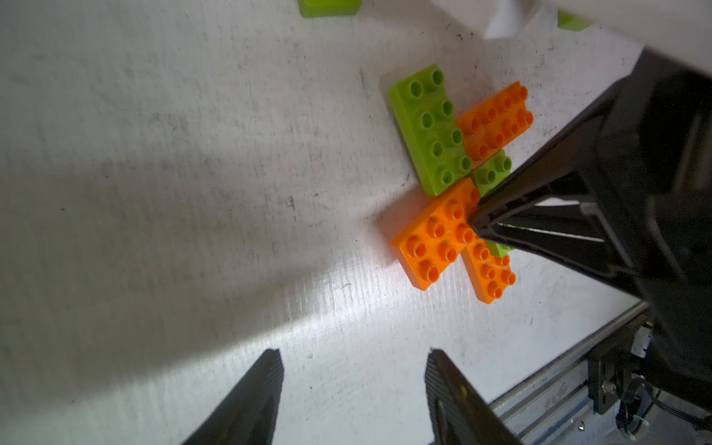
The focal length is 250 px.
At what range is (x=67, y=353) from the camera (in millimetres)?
101

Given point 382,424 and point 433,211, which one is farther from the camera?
point 382,424

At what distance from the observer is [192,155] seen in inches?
4.44

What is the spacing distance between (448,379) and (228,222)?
0.110 m

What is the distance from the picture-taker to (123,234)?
0.345ft

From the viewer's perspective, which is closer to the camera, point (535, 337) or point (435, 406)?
point (435, 406)

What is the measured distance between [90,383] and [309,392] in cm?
9.9

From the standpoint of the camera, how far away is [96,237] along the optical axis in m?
0.102

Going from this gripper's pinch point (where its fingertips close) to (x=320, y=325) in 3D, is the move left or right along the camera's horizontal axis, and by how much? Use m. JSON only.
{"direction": "left", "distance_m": 0.019}

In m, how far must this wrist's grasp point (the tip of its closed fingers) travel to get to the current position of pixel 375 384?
0.085

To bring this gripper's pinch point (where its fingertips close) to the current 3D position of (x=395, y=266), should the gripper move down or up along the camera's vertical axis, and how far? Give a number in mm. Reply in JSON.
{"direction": "up", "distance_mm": 23}

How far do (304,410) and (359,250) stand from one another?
93 millimetres

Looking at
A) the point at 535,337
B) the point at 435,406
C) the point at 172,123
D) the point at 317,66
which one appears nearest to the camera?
the point at 435,406

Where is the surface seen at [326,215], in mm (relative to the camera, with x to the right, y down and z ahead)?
(-16, -3, 140)

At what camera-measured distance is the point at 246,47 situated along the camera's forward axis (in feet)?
0.387

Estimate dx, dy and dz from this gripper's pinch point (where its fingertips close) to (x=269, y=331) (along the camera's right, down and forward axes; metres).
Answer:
(-0.045, 0.005, 0.037)

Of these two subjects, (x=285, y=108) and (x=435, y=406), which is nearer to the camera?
(x=435, y=406)

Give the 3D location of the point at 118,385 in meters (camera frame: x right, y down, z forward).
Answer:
(-0.103, 0.067, 0.109)

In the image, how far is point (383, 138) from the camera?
151 mm

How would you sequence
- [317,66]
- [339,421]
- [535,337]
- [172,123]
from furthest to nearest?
[535,337], [339,421], [317,66], [172,123]

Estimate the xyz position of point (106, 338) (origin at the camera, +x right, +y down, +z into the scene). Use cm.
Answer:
(-10.6, 4.6, 10.5)

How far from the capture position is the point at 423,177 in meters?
0.149

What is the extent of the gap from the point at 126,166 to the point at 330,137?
3.60 inches

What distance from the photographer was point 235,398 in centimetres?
6.9

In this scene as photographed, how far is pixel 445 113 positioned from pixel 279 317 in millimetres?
142

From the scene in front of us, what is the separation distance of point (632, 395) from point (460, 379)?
0.387m

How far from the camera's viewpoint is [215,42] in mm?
113
